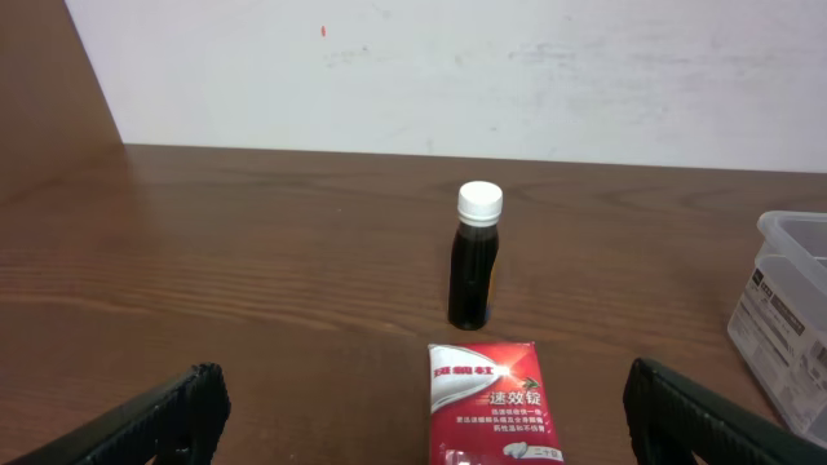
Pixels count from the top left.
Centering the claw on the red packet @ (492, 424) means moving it 4.1 cm right and 11.8 cm down.
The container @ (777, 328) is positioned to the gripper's right.
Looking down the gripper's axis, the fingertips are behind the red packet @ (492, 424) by 8.5 cm.
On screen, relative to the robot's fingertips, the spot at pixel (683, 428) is lower.
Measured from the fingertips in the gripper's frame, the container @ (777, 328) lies 23.1 cm right, 9.9 cm down and 14.1 cm forward.
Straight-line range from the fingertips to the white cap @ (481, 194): 20.0 cm.
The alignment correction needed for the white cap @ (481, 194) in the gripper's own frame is 4.4 cm right and 2.8 cm down.
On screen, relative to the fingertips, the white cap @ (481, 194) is higher.
